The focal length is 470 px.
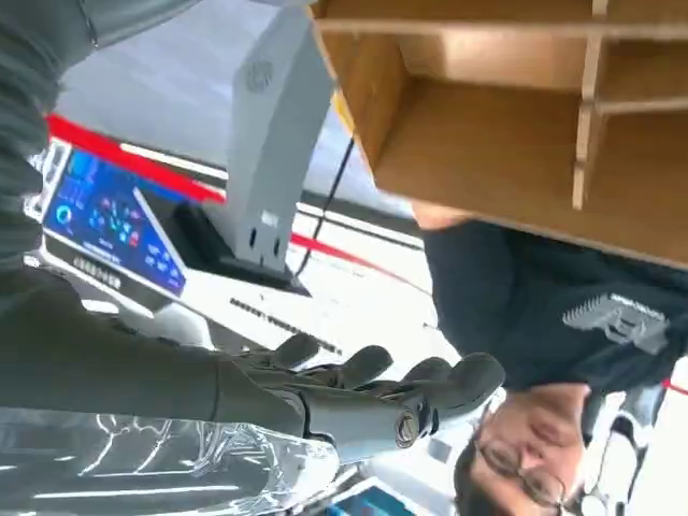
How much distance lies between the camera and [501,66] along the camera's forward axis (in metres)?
0.206

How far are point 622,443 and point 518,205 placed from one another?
63.62 inches

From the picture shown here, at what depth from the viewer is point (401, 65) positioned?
22.9 centimetres

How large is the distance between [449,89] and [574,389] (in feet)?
2.284

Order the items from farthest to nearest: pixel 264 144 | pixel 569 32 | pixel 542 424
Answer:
pixel 264 144
pixel 542 424
pixel 569 32

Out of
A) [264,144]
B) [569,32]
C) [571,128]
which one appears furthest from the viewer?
[264,144]

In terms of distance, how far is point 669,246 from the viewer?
16.9 cm

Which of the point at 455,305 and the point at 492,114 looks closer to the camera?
the point at 492,114

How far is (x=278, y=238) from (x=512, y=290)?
75.0 cm

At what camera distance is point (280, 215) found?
1309 millimetres

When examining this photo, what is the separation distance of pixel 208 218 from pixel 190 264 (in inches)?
10.05

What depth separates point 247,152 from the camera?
1252 millimetres

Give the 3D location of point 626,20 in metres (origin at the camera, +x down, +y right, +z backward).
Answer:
(-0.063, 0.075, -0.122)

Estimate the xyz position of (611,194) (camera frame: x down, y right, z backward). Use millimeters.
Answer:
(-26, 107, -183)

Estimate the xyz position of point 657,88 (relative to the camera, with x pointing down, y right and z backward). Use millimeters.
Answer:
(-50, 92, -134)

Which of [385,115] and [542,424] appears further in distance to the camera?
[542,424]

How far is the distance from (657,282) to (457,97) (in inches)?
27.61

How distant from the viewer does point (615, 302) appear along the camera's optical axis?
2.444 feet

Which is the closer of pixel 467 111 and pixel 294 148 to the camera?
pixel 467 111

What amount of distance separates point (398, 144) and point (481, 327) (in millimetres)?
556

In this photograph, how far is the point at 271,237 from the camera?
130.4 cm

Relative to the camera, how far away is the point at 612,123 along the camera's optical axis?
19.0 cm

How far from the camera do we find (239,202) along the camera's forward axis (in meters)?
1.231
